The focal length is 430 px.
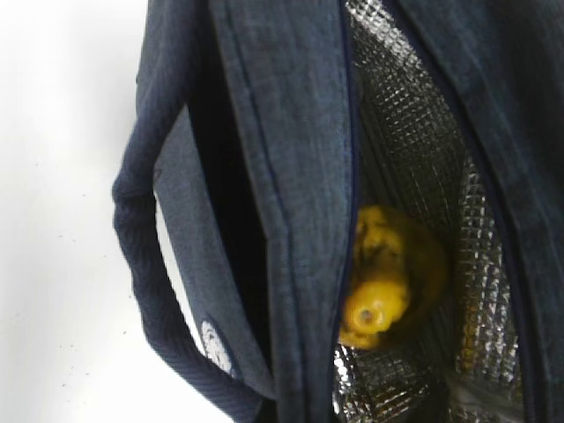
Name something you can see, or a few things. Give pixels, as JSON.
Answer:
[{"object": "pear", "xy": [388, 278]}]

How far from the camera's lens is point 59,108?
191mm

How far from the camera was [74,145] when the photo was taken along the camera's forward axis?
191 mm
